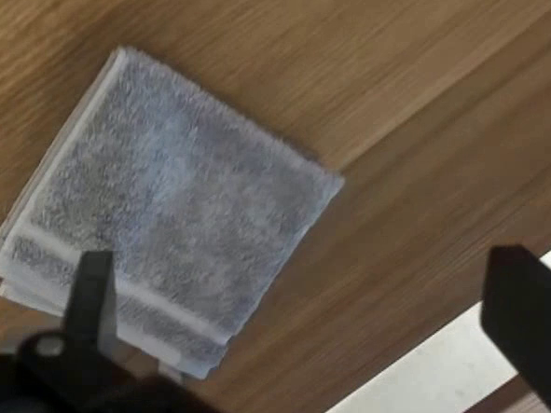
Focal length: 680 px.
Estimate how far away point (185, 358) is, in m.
0.45
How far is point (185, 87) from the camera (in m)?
0.41
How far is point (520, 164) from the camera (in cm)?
47.2
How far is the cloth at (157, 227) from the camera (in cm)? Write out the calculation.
Physical size ≈ 16.7 cm
Edge pixels: (45, 155), (263, 295)
Size in the image = √((263 - 45)² + (295 - 155)²) = 259 px
Distance = focal length · physical size / size in the image = 680 · 16.7 / 259 = 43.8 cm
